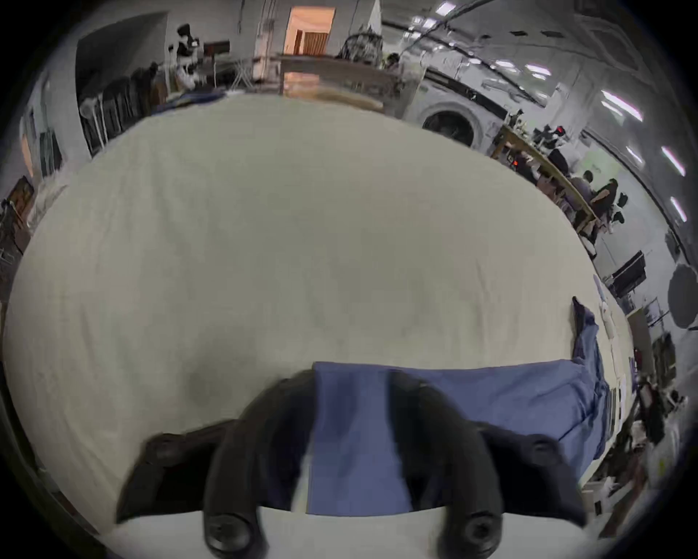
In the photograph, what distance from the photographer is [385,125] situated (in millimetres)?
498

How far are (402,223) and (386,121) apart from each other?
52.7 centimetres

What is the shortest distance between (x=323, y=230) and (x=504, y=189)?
1.976 feet

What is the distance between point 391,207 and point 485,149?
1360 millimetres

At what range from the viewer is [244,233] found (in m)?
0.203

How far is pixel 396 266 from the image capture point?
224 millimetres

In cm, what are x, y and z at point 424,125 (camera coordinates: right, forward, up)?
(46.8, 99.6, 95.8)

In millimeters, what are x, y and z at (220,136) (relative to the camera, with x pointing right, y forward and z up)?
(-253, 289, 281)

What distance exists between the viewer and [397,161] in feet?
1.181

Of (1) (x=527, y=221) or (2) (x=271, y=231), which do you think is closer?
(2) (x=271, y=231)

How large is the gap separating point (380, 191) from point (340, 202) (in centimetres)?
7.2

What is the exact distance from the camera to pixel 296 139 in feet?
1.066

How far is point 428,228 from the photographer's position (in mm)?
268

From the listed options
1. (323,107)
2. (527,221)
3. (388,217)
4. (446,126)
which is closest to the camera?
(388,217)

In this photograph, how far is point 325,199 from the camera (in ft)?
0.820

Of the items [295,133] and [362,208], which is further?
[295,133]

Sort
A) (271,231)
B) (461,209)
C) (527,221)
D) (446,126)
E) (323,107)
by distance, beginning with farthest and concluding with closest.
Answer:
(446,126)
(323,107)
(527,221)
(461,209)
(271,231)

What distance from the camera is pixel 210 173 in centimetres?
23.3

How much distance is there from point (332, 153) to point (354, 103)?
1223 mm

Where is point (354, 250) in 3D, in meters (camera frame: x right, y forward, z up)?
(0.005, 0.222, 0.032)

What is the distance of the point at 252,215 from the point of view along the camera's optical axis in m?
0.216

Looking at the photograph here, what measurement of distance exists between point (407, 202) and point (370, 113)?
0.530m

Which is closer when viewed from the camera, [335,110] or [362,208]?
[362,208]
